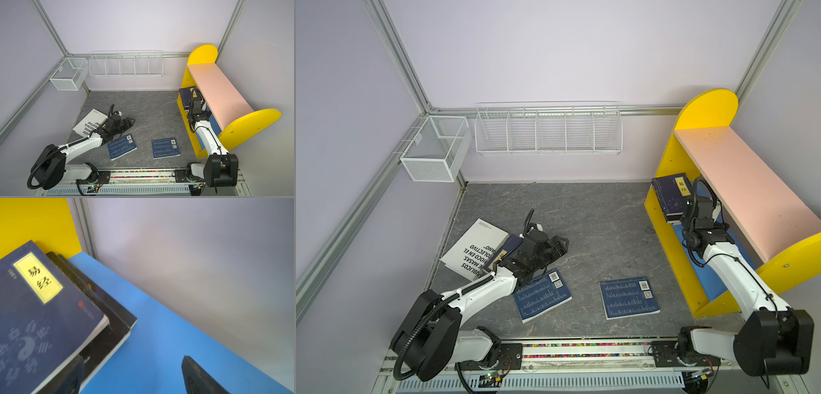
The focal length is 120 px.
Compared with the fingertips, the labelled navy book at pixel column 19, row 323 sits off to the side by 5 inches left.
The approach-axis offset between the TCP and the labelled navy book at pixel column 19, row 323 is 2 inches.
